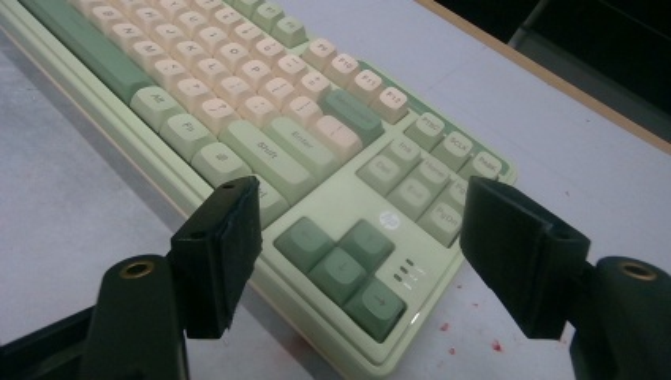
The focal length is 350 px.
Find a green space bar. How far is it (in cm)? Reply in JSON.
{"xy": [122, 75], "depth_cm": 16.8}
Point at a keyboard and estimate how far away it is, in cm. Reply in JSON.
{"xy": [227, 97], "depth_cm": 18.0}
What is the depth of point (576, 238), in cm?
6.5
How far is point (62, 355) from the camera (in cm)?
6.0
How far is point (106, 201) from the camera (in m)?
0.156
